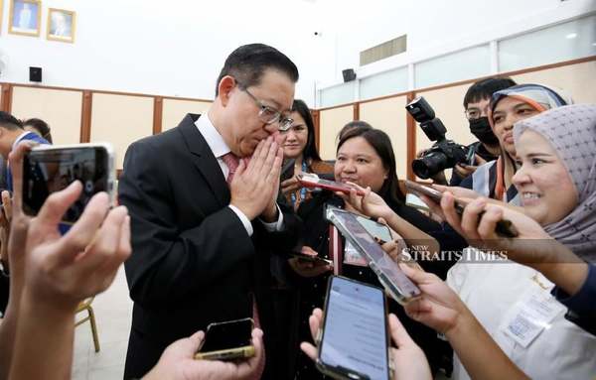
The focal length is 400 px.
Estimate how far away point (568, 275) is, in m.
0.515
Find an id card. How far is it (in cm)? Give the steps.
Position in the image: (531, 316)
Opposite edges: (511, 337), (550, 294)
Span in pixels = √((550 − 511)² + (337 − 294)²) = 58 px
Physical span ≈ 9.3 cm
Distance = focal length × physical span / span in pixels = 400 × 9.3 / 58 = 64.1 cm
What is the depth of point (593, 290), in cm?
49.6
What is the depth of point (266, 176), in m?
0.723
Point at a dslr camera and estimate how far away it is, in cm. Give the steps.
Position in the image: (441, 145)
Opposite edges: (416, 98), (447, 168)
Span in pixels = √((447 − 416)² + (168 − 98)²) = 77 px
Physical span ≈ 20.9 cm
Distance = focal length × physical span / span in pixels = 400 × 20.9 / 77 = 108.6 cm
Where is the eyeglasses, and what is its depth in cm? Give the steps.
Position in the image: (270, 113)
Opposite edges: (238, 86), (289, 128)
Span in pixels = √((289 − 238)² + (128 − 86)²) = 66 px
Physical span ≈ 12.9 cm
Distance = focal length × physical span / span in pixels = 400 × 12.9 / 66 = 78.2 cm
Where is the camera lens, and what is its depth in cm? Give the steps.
Position in the image: (430, 165)
Opposite edges: (414, 171), (446, 158)
Span in pixels = √((446 − 414)² + (171 − 158)²) = 35 px
Physical span ≈ 8.8 cm
Distance = focal length × physical span / span in pixels = 400 × 8.8 / 35 = 100.6 cm
